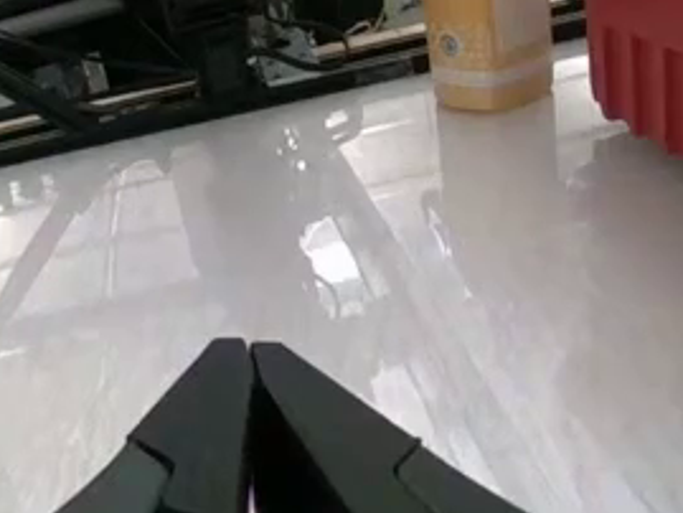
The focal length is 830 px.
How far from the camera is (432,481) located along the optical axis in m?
0.071

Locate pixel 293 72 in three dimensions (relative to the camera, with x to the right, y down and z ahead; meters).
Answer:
(-0.045, -0.166, 0.748)

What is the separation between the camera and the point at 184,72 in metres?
0.791

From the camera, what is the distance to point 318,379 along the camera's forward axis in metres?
0.093

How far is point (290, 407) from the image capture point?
85 mm

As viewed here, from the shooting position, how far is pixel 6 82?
71.5 cm

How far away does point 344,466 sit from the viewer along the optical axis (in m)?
0.073

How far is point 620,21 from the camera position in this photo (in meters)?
0.516

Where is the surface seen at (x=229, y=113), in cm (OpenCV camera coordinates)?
(-10.3, -13.2, 75.2)

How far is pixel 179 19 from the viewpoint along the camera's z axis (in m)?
0.685

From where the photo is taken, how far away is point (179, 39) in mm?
706

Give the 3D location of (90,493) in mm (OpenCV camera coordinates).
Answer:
(-19, 19, 62)
